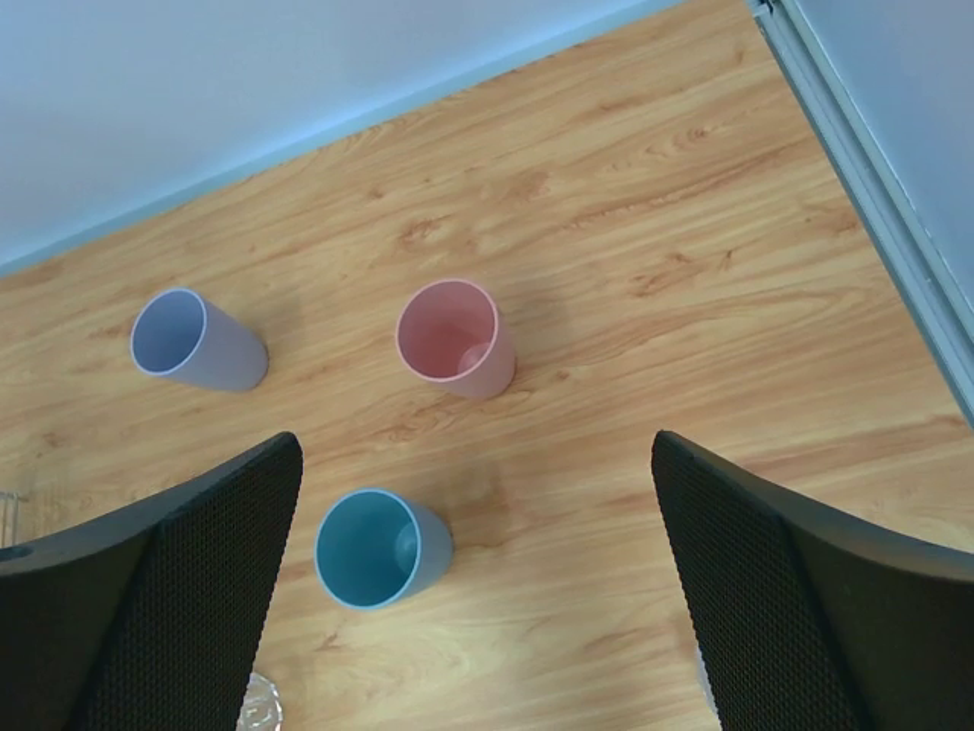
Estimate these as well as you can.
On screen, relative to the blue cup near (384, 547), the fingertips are higher.
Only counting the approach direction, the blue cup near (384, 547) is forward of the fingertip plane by 11.3 cm.
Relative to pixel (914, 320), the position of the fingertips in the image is lower.
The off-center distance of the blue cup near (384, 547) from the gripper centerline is 7.6 cm to the left.
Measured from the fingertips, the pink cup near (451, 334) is 34.4 cm away.
